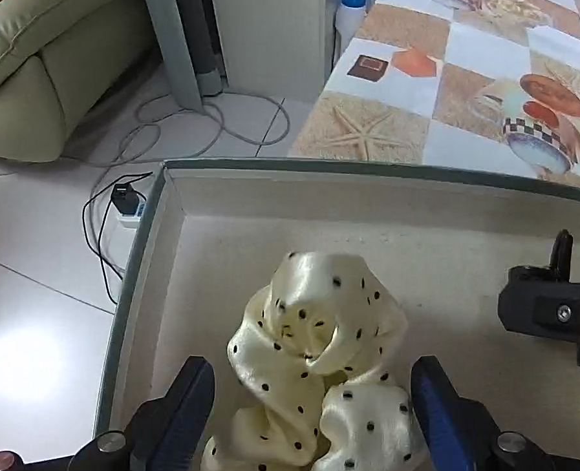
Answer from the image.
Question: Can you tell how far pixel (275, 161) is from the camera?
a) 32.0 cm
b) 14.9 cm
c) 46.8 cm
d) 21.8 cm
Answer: b)

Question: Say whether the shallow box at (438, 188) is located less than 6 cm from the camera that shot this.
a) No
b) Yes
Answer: a)

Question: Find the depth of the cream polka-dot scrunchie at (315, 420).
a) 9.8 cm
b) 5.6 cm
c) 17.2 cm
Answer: a)

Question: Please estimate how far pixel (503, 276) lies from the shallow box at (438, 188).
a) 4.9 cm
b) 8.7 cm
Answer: a)

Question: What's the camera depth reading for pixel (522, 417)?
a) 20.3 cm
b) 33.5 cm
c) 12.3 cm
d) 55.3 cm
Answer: c)

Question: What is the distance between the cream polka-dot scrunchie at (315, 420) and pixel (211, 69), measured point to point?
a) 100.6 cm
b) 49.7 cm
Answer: a)

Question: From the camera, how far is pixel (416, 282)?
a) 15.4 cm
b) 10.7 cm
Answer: a)

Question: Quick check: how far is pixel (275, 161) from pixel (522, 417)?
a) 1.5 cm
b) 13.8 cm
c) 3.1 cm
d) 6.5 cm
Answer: b)

